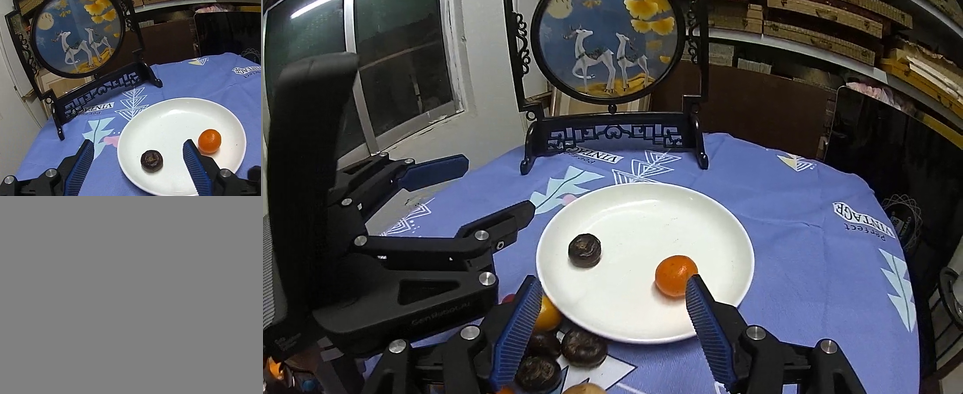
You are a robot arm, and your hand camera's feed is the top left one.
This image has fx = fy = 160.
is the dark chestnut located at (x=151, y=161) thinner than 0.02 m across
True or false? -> False.
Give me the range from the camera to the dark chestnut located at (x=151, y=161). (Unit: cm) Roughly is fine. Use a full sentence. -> The dark chestnut located at (x=151, y=161) sits 26 cm from the camera.
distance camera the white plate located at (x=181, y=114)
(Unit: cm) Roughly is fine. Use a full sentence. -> In this image, the depth of the white plate located at (x=181, y=114) is roughly 37 cm.
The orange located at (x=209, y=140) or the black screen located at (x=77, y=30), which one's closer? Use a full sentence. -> For the black screen located at (x=77, y=30) versus the orange located at (x=209, y=140), closer to the camera is the orange.
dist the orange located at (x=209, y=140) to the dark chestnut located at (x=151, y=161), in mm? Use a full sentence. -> The Euclidean distance from the orange located at (x=209, y=140) to the dark chestnut located at (x=151, y=161) measures 109 mm.
